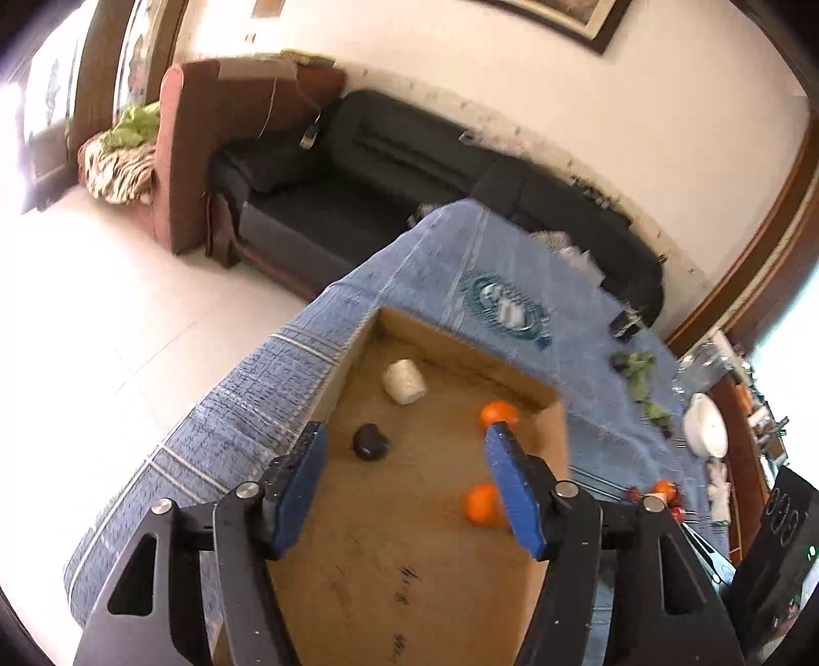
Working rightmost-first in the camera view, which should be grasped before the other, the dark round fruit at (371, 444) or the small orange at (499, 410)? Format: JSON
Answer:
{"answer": "the small orange"}
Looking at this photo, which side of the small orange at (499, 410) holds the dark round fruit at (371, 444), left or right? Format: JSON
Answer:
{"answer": "left"}
